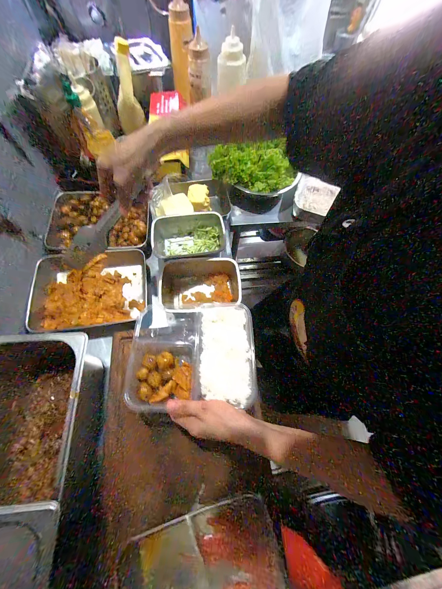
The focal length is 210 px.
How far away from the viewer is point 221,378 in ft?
1.12

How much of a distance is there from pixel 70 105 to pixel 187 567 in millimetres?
1044

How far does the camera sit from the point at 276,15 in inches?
24.84

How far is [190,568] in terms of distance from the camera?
347 millimetres

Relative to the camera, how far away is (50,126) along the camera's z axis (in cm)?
52.6

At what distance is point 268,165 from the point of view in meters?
0.59

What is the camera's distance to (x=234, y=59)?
0.56 metres

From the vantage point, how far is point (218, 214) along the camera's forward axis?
21.42 inches

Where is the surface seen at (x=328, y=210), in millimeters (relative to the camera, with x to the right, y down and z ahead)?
(343, -268, 654)

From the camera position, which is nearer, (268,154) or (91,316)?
(91,316)

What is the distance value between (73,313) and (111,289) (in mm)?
98

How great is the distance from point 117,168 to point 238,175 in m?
0.39

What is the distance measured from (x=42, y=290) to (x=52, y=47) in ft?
2.32

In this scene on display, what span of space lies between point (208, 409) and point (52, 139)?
29.95 inches

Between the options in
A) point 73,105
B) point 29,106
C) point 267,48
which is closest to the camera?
point 29,106

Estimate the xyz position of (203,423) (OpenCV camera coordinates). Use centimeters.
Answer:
(-2.5, 17.8, 28.4)

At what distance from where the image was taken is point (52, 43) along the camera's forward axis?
0.58 m

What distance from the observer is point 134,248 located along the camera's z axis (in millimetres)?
538

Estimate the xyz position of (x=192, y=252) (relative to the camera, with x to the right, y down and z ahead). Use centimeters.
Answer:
(-8.2, -12.1, 58.5)

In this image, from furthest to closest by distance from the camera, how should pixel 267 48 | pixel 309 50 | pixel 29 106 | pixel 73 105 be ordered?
pixel 309 50
pixel 267 48
pixel 73 105
pixel 29 106

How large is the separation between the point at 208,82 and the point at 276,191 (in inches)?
17.92

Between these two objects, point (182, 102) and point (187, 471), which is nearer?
point (187, 471)
